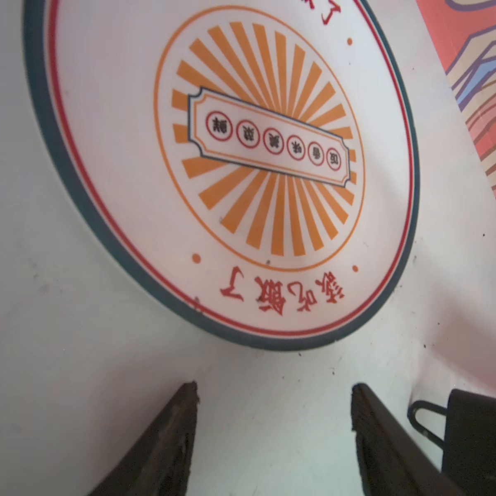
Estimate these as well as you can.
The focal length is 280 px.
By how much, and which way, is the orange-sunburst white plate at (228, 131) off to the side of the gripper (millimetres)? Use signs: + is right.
-17
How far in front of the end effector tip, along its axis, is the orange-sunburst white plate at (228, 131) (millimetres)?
59
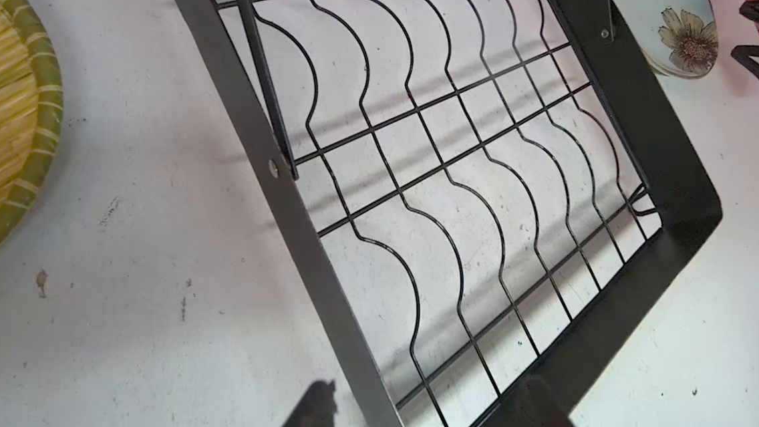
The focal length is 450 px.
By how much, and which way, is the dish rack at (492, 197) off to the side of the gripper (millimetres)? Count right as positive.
+47
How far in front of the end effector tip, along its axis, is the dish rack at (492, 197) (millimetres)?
197
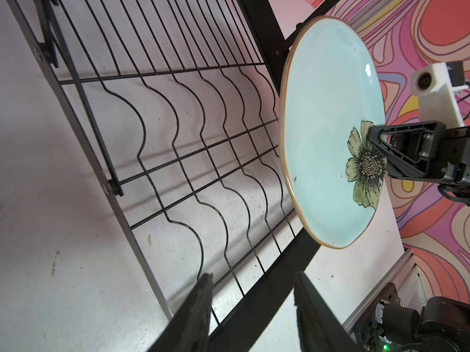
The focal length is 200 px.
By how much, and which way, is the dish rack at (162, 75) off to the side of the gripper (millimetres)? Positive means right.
-102
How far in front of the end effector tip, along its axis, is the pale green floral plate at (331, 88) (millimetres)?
137
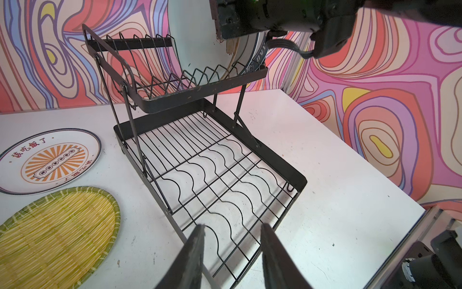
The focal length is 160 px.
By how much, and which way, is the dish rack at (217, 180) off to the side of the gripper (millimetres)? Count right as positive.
-34
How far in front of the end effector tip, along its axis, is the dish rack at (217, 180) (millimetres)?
263
